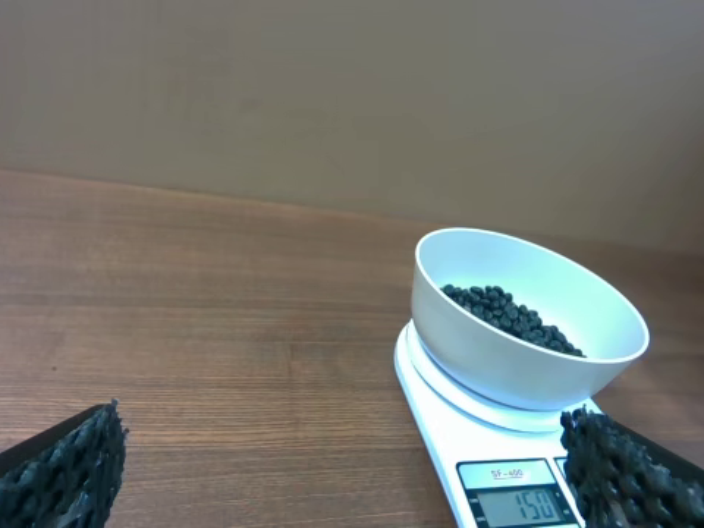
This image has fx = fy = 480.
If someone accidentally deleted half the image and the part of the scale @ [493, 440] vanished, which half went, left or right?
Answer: right
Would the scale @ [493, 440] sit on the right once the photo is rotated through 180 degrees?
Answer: no
